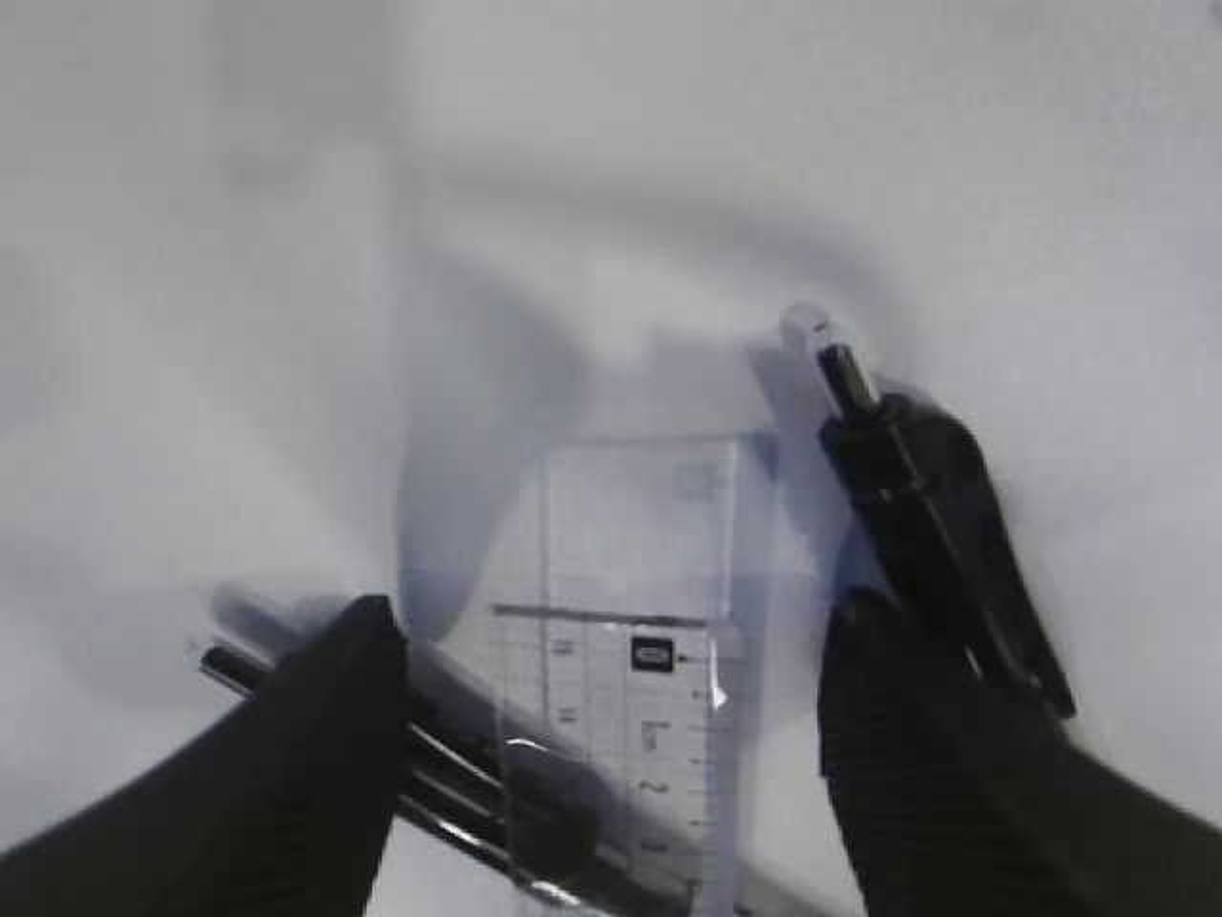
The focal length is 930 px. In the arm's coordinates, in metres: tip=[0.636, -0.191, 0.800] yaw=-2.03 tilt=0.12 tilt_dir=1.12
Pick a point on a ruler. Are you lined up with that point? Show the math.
Ruler: pixel (640, 633)
Where the gripper would land: (606, 619)
Offset right in the picture ~ 0.005 m
Offset up in the picture ~ 0.007 m
Picture right, in the arm's axes = (cos(yaw), sin(yaw)) = (cos(-2.03), sin(-2.03)) = (-0.443, -0.896)
Picture up, in the arm's axes = (-sin(yaw), cos(yaw)) = (0.896, -0.443)
Move = offset right * picture right + offset up * picture up = 0.005 * (-0.443, -0.896) + 0.007 * (0.896, -0.443) = (0.004, -0.008) m
Target = tip + move = (0.636, -0.191) + (0.004, -0.008) = (0.640, -0.199) m
Distance to move = sqrt(0.004**2 + (-0.008)**2) = 0.009 m
Lined up (within 0.02 m)? 0.009 < 0.02, so yes
